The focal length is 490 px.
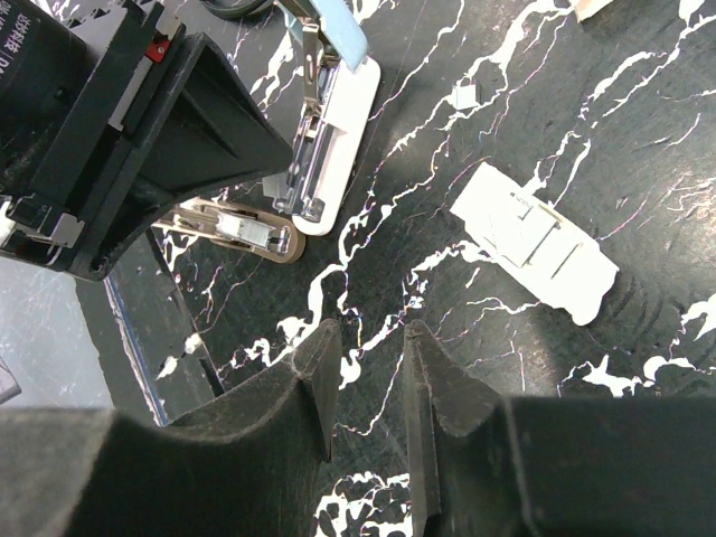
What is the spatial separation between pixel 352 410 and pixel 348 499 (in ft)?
0.166

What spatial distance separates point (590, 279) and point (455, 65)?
5.06 inches

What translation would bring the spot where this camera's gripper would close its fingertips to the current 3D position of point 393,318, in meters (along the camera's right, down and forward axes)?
(0.016, 0.008, 0.110)

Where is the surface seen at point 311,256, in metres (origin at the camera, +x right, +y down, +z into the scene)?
(-0.028, -0.007, 0.299)

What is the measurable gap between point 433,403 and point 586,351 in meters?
0.145

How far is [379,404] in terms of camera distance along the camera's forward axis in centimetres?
26.2

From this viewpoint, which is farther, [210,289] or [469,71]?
[210,289]

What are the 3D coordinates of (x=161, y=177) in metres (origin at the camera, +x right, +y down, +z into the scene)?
(-0.077, -0.036, 0.196)

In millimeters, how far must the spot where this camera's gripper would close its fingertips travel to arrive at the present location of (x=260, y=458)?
87

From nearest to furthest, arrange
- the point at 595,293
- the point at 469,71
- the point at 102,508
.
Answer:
the point at 102,508
the point at 595,293
the point at 469,71

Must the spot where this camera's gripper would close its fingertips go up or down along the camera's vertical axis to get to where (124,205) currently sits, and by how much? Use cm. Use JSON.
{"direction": "up", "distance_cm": 4.2}

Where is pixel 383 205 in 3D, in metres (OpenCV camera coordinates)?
(0.014, -0.035, 0.268)

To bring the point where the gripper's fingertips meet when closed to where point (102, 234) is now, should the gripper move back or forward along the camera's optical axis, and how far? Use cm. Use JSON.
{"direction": "forward", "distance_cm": 1.9}

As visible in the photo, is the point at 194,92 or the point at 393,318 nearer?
the point at 194,92

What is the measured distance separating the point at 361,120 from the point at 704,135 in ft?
0.547

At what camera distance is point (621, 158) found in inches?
7.63

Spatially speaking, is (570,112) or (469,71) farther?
(469,71)

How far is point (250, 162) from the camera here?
0.229 meters

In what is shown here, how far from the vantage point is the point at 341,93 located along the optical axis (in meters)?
0.264

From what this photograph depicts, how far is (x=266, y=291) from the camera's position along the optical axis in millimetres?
322

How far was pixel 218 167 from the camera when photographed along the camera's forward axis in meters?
0.216

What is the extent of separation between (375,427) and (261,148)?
156mm

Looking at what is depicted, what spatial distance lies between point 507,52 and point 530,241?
9.4 cm

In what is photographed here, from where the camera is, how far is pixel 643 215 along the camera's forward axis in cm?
18.7

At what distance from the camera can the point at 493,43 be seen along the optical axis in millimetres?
233

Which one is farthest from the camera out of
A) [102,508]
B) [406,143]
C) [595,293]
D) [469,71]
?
[406,143]

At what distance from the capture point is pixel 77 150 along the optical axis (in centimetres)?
15.4
